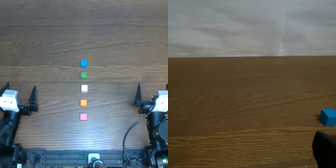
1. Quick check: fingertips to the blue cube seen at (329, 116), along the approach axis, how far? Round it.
19 cm
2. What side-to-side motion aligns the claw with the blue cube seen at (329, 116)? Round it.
right 18 cm
